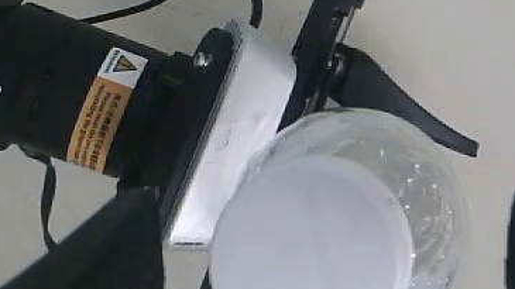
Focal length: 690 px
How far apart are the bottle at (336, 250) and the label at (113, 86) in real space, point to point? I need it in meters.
about 0.169 meters
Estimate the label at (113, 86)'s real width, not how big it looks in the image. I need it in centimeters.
about 1.5 centimeters
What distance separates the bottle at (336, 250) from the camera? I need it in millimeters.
about 123 millimeters
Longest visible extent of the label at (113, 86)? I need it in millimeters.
about 47 millimeters
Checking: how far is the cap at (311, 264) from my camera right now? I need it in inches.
about 4.8 inches
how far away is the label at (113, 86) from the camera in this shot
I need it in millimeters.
about 268 millimeters
